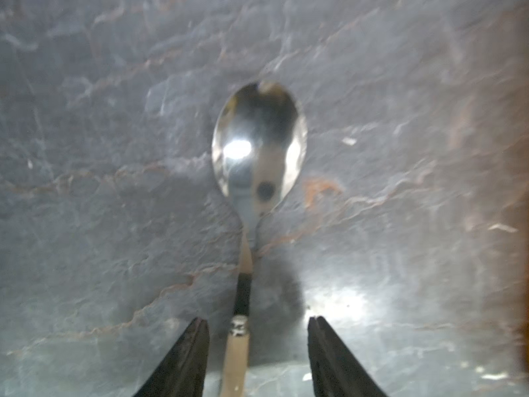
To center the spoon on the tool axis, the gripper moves 0 inches left and 3 inches up.
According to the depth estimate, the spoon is 3 inches from the camera.
